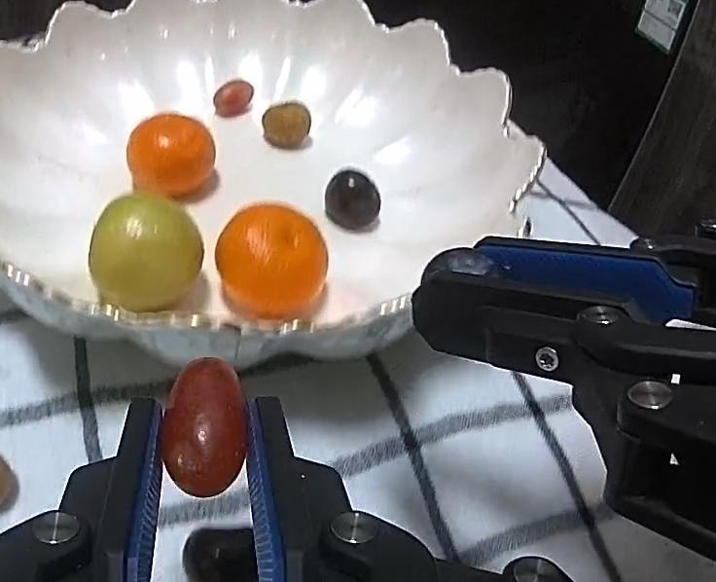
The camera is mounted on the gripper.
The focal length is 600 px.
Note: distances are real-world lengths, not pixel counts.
the spot at (523, 479)–the spot at (347, 418) distance = 3.1 in
the spot at (125, 572) depth = 2.8 in
the spot at (603, 471) distance from viewpoint = 9.3 in
depth to the spot at (523, 479) = 9.0 in
camera distance difference the spot at (347, 418) vs the spot at (637, 363) = 5.8 in
